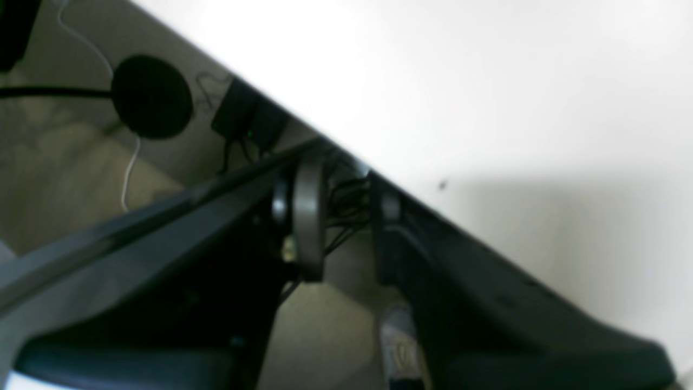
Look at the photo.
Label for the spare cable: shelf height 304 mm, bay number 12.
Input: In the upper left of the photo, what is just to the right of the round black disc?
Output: A dark, box-shaped object is just to the right of the disc.
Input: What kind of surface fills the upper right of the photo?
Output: It is a smooth, plain white surface, like a tabletop.
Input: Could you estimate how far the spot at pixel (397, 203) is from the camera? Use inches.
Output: 3.3 in
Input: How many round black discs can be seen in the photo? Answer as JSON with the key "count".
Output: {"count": 1}
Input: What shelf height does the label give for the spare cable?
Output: The label gives a shelf height of 304 mm.
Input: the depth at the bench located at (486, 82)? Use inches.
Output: 2.8 in
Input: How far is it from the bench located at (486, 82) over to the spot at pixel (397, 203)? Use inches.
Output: 1.5 in
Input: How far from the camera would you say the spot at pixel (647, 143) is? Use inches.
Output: 2.8 in
